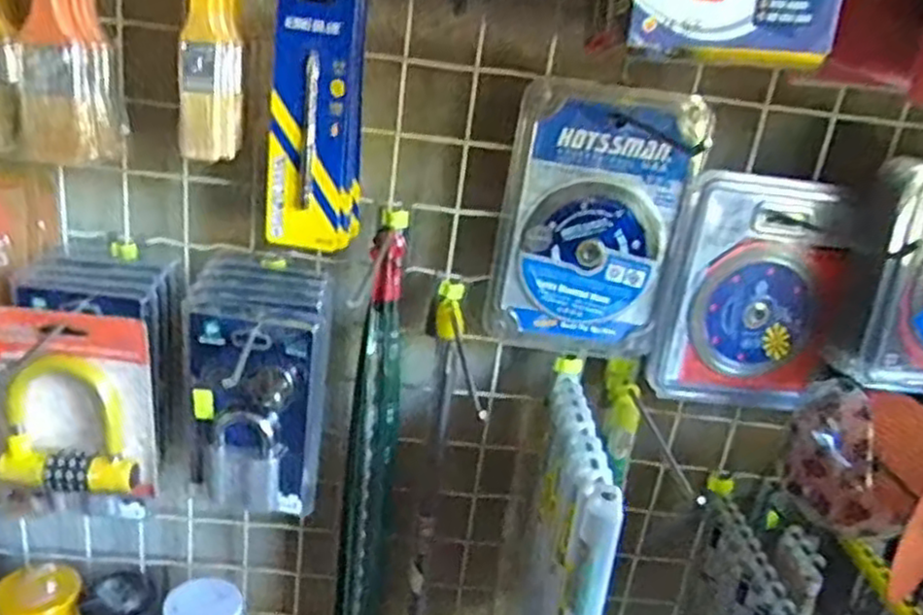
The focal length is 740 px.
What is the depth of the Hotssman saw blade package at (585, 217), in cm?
54.3
